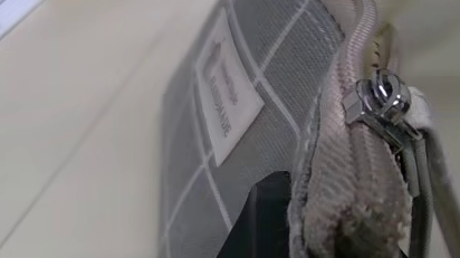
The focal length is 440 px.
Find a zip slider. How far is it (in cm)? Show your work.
Position in the image: (379, 102)
Opposite edges: (360, 80), (404, 145)
Span in pixels = sqrt((404 - 360)^2 + (145 - 80)^2) = 78 px
Real span ≈ 1.3 cm
Distance = focal length * real span / span in pixels = 440 * 1.3 / 78 = 7.3 cm
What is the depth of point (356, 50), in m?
0.083
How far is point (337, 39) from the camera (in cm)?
9.5
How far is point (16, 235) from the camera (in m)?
0.235
